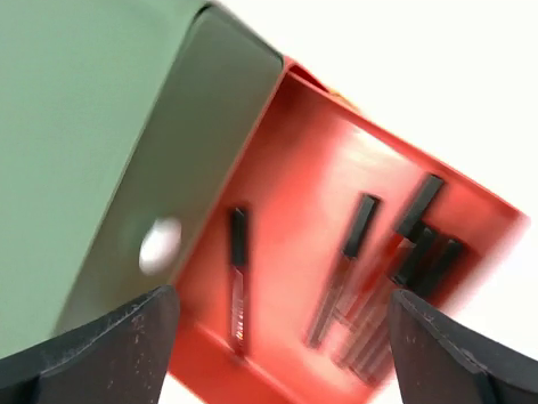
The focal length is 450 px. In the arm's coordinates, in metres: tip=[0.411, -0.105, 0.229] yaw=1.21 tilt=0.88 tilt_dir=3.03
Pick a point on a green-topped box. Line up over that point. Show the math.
Green-topped box: pixel (41, 136)
Going straight down, the gripper lands at: (353, 265)
Gap right in the image ≈ -0.094 m
Gap up in the image ≈ 0.057 m
Image right, in the arm's axes = (cos(yaw), sin(yaw)) = (cos(1.21), sin(1.21)) = (0.353, 0.936)
Image up, in the arm's axes = (-sin(yaw), cos(yaw)) = (-0.936, 0.353)
Move = gap right · image right + gap up · image up = -0.094 · (0.353, 0.936) + 0.057 · (-0.936, 0.353) = (-0.087, -0.068) m
Goal = tip + move = (0.411, -0.105) + (-0.087, -0.068) = (0.324, -0.173) m
Length of the move = √((-0.087)² + (-0.068)²) = 0.110 m
Lined up already (within 0.02 m)? 0.110 ≥ 0.02, so no
